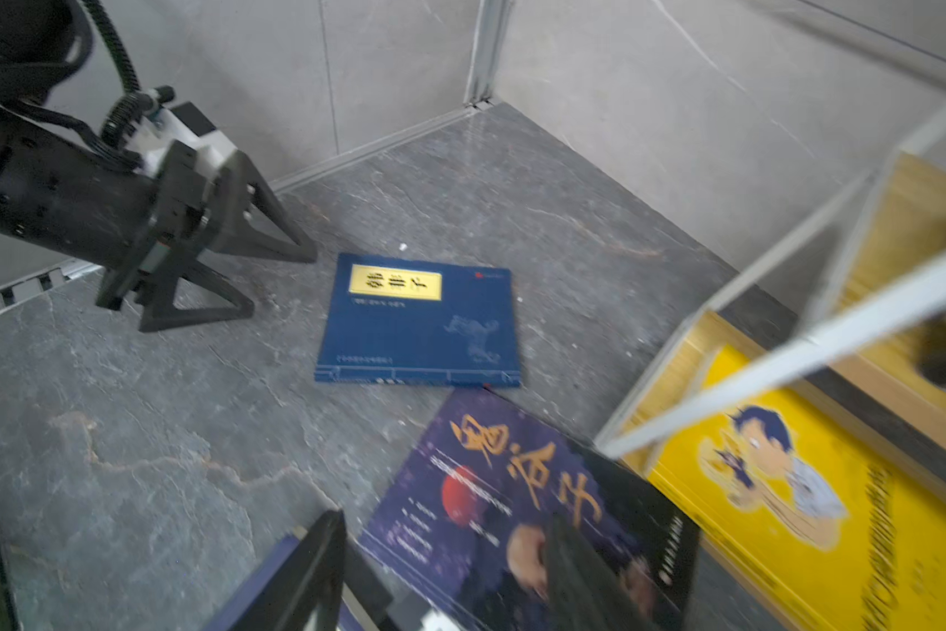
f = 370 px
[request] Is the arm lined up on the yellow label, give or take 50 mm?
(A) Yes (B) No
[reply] (B)
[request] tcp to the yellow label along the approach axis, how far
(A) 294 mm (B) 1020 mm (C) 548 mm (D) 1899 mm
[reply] (A)
